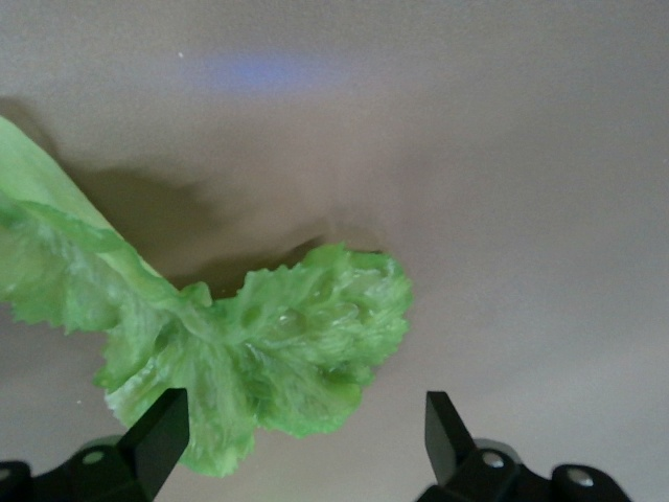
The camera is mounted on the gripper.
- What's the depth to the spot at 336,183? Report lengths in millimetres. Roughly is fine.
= 139
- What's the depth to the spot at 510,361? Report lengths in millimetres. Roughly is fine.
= 211
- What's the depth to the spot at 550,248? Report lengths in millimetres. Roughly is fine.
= 174
